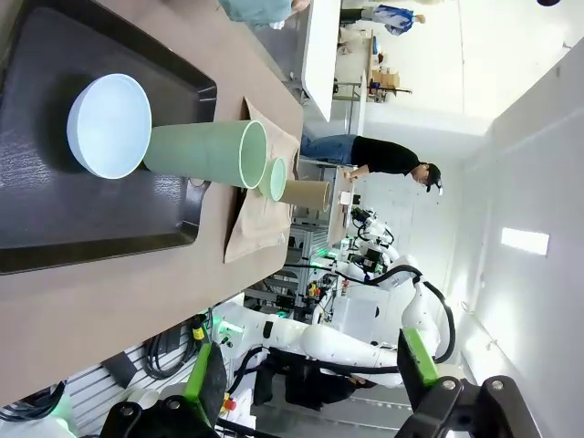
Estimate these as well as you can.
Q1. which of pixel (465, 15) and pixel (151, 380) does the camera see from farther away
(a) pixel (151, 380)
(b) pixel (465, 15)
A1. (b)

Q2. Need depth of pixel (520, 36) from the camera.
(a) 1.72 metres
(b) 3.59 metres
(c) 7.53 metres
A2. (b)

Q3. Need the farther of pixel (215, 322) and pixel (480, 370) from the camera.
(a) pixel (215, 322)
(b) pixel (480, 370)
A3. (b)

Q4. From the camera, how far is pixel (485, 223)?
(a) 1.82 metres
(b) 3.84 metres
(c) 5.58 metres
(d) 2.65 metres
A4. (b)

